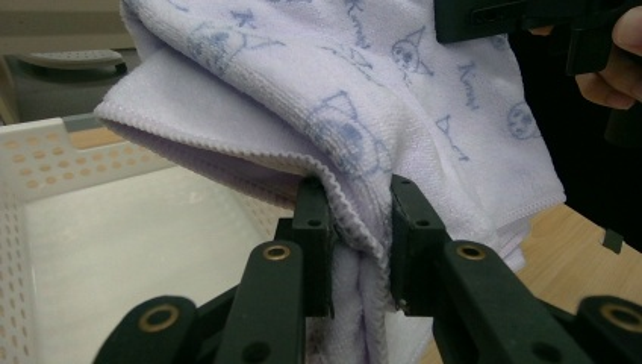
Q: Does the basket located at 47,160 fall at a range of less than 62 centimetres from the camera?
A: yes
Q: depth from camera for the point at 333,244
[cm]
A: around 9.1 centimetres
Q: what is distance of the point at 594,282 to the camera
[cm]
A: around 38.3 centimetres
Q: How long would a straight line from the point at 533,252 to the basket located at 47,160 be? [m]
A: around 0.551 metres
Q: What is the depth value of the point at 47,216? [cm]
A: around 32.7 centimetres
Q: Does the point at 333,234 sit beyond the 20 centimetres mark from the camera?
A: no
